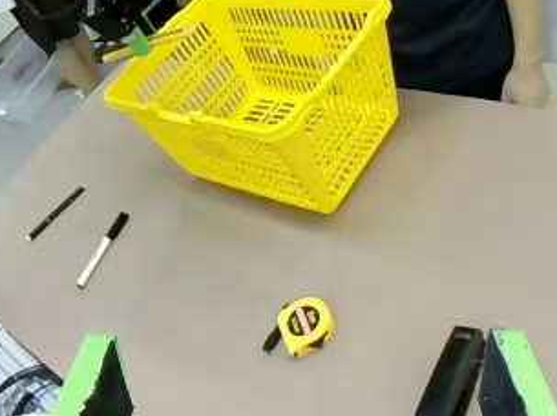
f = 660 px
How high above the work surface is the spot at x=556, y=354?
around 0 mm

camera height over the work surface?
around 596 mm

